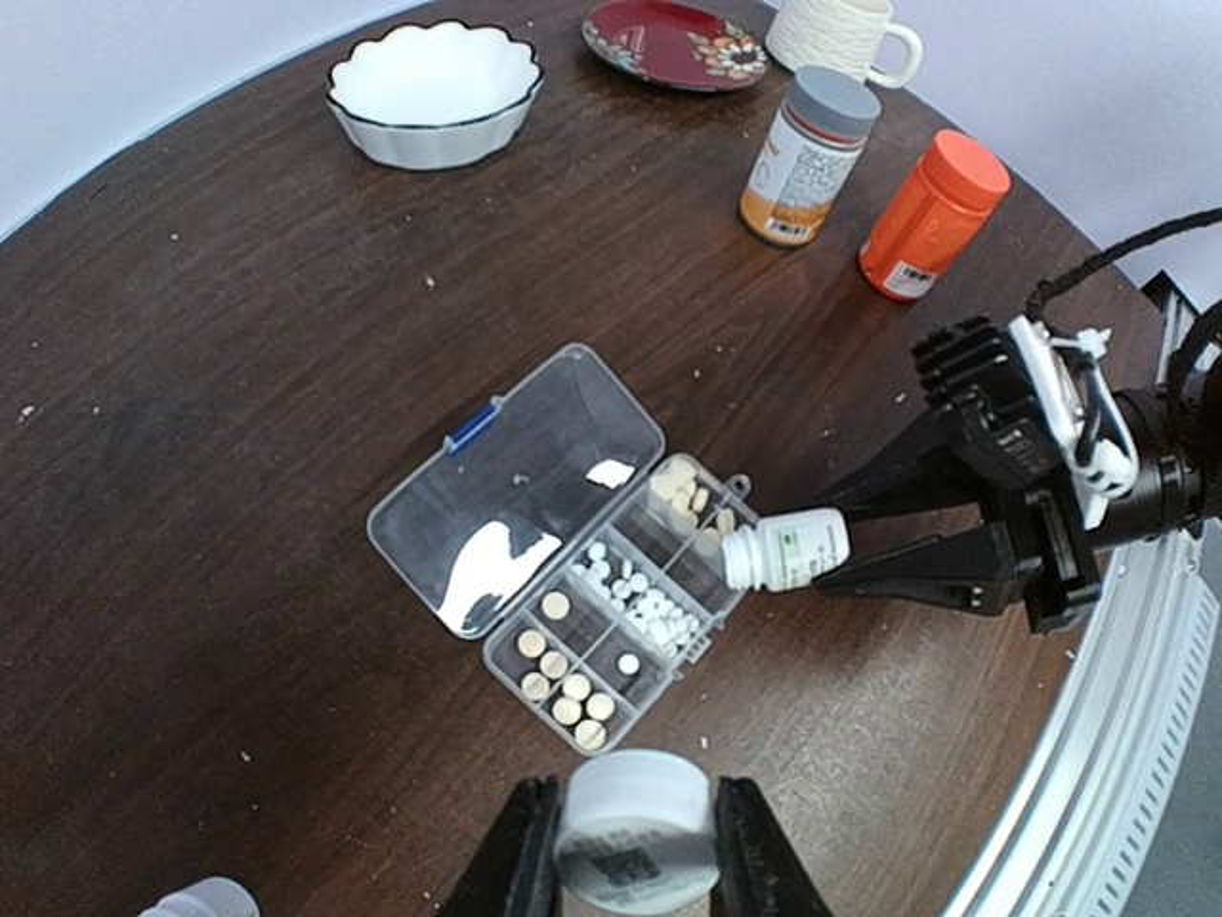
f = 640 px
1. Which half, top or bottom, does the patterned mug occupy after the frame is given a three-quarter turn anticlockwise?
bottom
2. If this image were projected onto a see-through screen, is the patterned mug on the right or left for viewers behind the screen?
left
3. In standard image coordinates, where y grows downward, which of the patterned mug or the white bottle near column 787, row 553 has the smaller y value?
the patterned mug
